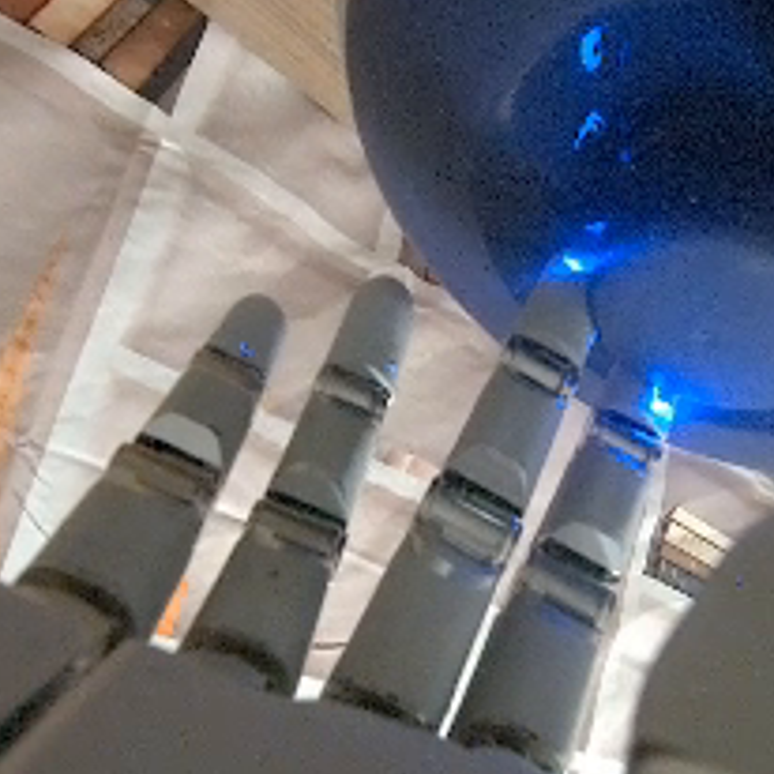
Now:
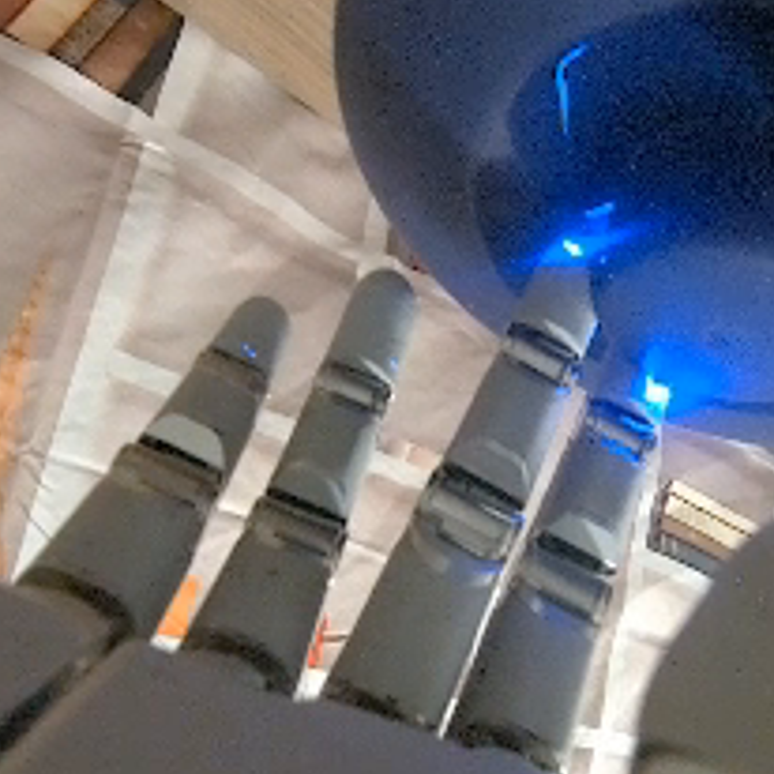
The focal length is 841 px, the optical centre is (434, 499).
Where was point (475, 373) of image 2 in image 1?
[477, 386]
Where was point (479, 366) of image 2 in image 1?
[481, 379]
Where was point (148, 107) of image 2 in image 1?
[166, 105]
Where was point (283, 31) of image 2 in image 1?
[305, 37]
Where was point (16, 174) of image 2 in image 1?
[31, 166]
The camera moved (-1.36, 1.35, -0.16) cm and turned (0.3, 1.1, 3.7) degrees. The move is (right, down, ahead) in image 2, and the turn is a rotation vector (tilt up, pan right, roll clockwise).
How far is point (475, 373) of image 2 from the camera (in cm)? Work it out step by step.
Same point in image 1: (477, 386)
Lens distortion: small, but non-square pixels can throw off triangulation
Estimated depth: about 72.0 cm
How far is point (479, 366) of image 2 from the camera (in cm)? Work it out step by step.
Same point in image 1: (481, 379)
Lens distortion: small, but non-square pixels can throw off triangulation
Estimated depth: about 72.2 cm
